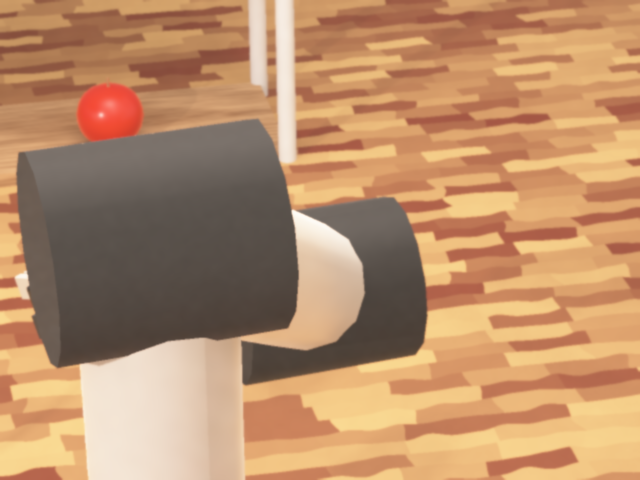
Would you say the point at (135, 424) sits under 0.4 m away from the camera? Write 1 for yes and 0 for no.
0

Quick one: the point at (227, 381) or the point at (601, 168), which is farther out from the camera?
The point at (601, 168) is more distant.

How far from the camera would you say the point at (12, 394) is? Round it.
Somewhere near 1.7 m.

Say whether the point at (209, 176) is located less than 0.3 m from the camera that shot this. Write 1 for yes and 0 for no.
0

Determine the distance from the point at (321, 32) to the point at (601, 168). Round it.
~0.5 m

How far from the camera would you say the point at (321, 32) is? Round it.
Its depth is about 2.4 m.

